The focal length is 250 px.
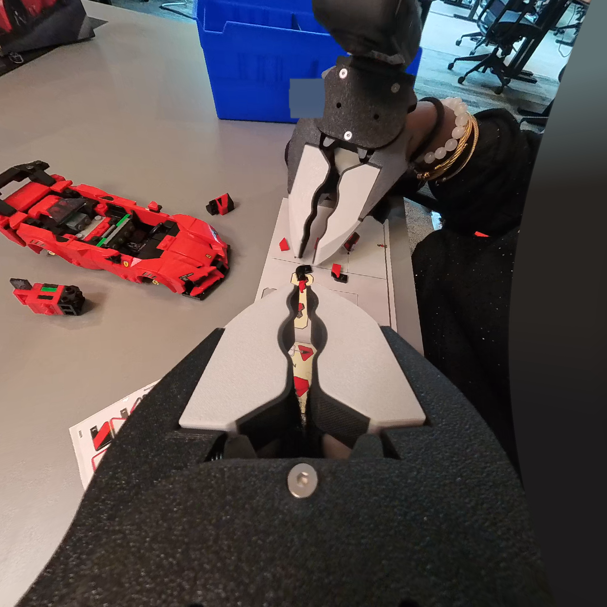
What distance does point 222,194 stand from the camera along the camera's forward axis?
286 mm

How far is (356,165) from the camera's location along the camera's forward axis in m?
0.204

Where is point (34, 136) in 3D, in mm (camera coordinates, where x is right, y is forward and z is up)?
(-310, 294, 193)

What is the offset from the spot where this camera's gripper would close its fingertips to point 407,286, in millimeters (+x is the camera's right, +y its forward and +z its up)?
(103, 107, 8)

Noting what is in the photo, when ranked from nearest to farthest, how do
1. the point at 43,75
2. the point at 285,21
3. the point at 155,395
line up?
1. the point at 155,395
2. the point at 43,75
3. the point at 285,21

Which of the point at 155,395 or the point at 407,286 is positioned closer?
the point at 155,395

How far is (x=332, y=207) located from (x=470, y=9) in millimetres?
6239

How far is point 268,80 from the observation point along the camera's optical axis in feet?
1.084

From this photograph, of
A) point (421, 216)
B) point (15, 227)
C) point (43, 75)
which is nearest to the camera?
point (15, 227)

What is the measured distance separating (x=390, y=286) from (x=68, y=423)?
26.4cm

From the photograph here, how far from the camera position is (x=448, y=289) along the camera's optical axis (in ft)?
0.844

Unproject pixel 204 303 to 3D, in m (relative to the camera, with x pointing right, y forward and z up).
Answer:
(-0.083, 0.214, 0.000)

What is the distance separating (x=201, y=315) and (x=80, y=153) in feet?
0.856

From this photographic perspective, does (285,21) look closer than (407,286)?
No

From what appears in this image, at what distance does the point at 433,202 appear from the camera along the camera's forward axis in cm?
37.2

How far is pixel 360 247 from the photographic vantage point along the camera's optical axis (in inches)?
10.75

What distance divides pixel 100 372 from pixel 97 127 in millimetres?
326

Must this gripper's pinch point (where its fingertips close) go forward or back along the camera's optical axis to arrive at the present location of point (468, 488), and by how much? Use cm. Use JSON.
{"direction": "back", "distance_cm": 9.3}

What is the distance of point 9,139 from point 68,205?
187 mm

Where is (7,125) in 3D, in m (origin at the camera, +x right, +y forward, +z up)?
(-0.345, 0.297, 0.207)

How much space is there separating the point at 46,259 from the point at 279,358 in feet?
0.826

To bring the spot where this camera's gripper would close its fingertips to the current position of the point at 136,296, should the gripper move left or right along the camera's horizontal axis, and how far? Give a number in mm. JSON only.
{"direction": "left", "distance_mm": 137}

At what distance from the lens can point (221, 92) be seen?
0.337 m

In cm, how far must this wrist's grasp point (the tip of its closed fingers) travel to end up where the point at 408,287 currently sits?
14.9

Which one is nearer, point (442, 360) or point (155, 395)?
point (155, 395)

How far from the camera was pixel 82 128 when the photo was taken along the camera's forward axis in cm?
31.3

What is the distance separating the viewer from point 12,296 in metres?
0.194
